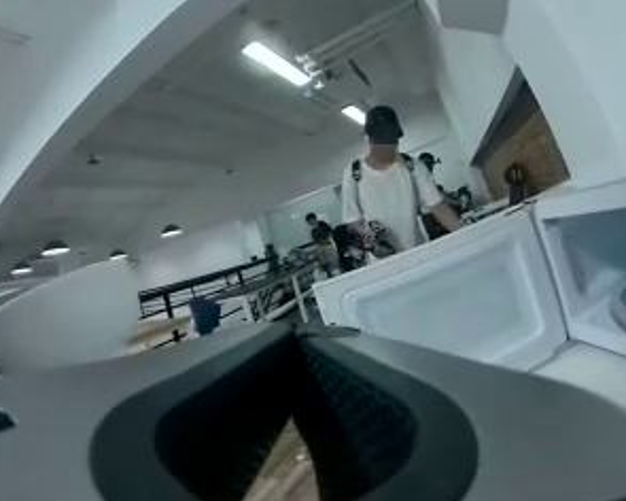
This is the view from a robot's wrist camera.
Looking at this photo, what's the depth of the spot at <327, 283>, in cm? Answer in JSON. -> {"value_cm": 45.3}
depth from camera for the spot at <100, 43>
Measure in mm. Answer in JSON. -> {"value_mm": 1207}
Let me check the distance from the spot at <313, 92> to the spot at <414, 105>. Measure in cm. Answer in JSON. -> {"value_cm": 174.9}
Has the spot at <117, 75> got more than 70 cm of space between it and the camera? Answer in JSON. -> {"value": true}
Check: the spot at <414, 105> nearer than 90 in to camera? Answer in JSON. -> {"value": false}
